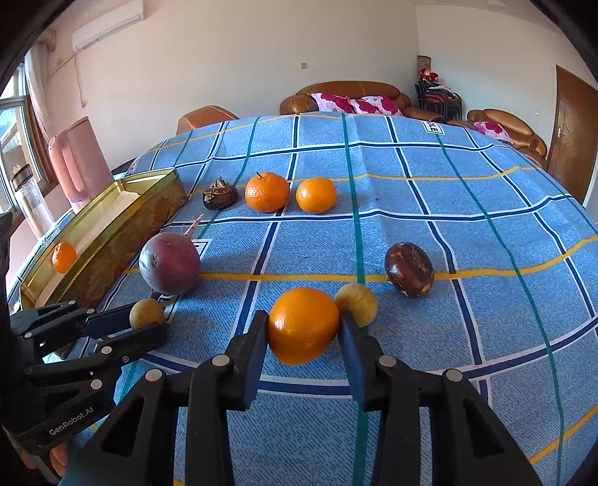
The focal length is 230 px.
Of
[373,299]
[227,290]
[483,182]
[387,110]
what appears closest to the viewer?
[373,299]

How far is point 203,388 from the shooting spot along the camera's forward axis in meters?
0.060

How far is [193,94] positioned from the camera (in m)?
1.733

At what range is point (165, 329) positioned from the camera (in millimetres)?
129

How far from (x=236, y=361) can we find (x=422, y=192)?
252mm

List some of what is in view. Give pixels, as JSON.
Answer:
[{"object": "window", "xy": [10, 124]}, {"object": "air conditioner", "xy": [107, 24]}, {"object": "pink jug", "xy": [74, 160]}, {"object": "clear bottle", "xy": [31, 203]}]

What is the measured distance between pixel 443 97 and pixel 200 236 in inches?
152.15

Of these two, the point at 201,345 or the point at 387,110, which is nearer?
the point at 201,345

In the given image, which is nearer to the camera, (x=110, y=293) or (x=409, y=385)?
(x=409, y=385)

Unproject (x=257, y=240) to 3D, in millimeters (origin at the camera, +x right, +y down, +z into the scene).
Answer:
(-40, -16, 204)

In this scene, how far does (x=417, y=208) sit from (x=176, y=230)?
0.877 ft

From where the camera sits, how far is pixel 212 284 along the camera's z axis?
0.170 metres

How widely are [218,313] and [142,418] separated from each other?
10.9 cm

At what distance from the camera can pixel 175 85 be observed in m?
1.565

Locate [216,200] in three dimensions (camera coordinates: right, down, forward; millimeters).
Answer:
(-96, -65, 244)

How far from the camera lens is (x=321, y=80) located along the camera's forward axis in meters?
2.246

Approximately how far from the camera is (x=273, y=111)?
2286mm

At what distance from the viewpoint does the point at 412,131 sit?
0.294 metres
